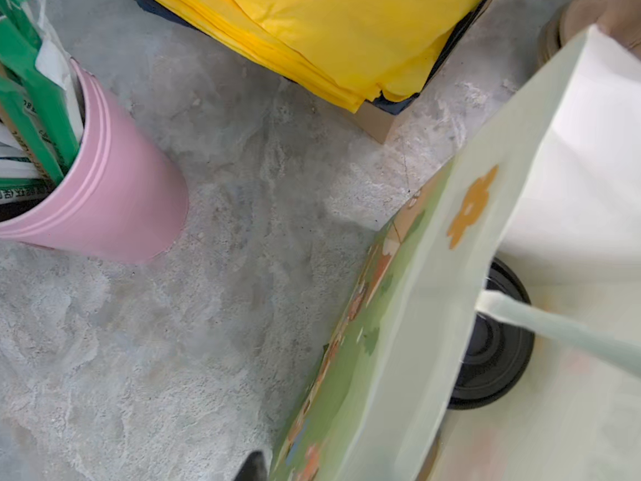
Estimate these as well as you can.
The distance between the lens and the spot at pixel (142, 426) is 32.4 centimeters.
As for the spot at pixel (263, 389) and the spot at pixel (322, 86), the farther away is the spot at pixel (263, 389).
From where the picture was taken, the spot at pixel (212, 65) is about 37.5 centimeters away.
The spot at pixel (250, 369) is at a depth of 33.3 centimeters.
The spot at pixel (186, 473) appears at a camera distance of 31.9 centimeters.
